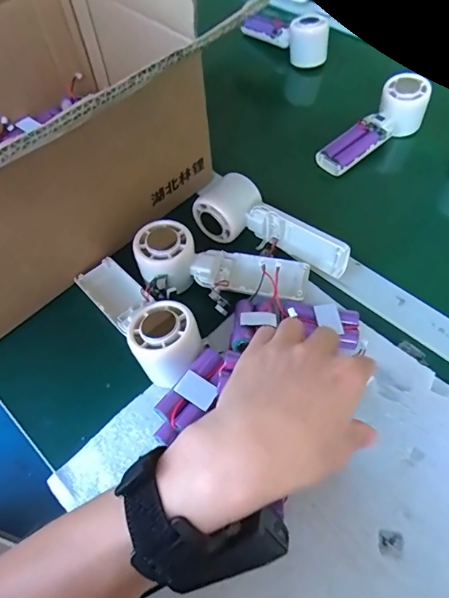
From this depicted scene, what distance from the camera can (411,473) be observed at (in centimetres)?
32.7

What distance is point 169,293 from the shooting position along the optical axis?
40.9 cm

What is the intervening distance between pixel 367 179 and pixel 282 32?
0.280 m

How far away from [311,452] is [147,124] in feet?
1.044

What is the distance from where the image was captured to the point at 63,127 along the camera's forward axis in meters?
0.231

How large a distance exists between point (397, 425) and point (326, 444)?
0.153m

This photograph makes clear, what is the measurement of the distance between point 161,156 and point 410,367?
1.008ft

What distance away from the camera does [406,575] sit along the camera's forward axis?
0.958 feet

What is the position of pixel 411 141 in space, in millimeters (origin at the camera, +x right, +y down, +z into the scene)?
(253, -213, 579)

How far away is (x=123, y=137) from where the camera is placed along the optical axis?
0.381 m

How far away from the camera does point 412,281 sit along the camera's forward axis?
2.001 ft

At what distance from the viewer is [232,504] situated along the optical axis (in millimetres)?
197

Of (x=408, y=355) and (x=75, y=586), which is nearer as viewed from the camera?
(x=75, y=586)

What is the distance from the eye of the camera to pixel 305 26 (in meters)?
0.630

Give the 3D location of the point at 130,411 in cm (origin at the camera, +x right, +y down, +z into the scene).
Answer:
(-7.8, 9.4, 35.8)

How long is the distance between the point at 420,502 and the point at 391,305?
177 mm

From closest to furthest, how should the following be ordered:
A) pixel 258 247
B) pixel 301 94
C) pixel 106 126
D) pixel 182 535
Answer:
pixel 182 535
pixel 106 126
pixel 258 247
pixel 301 94

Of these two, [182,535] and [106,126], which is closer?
[182,535]

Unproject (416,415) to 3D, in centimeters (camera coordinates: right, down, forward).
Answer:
(15.6, 9.5, 34.8)

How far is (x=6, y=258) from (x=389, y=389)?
352 millimetres

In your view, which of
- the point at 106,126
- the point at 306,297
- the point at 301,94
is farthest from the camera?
the point at 301,94

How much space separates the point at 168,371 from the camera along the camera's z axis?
338mm

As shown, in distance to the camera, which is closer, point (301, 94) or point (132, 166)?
point (132, 166)
